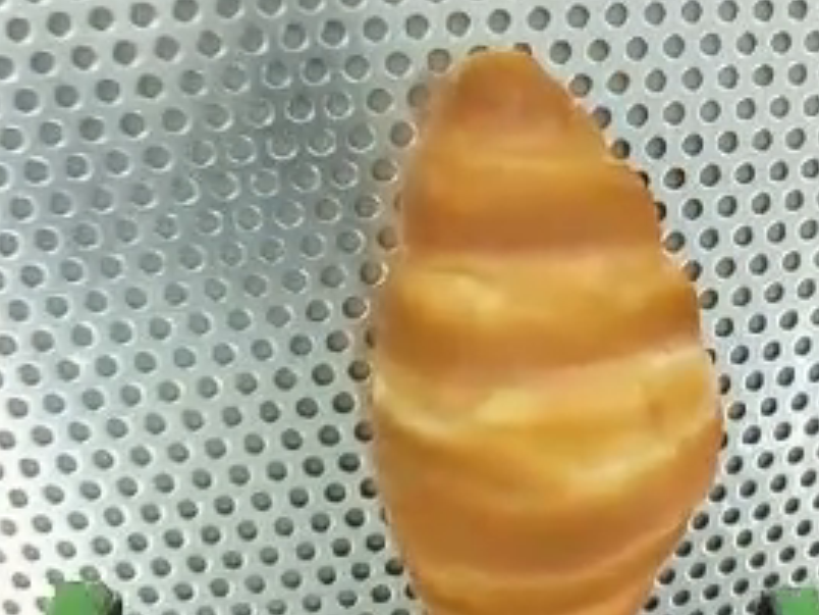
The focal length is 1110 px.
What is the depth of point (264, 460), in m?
0.23
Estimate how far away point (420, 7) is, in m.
0.21
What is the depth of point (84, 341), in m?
0.22
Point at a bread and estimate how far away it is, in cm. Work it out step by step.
Position in the image: (545, 393)
Edges: (371, 393), (716, 393)
Size in pixels = 716 - 371 = 345 px
True size ~ 6.4 cm
Depth = focal length * true size / size in pixels = 1110 * 6.4 / 345 = 20.6 cm
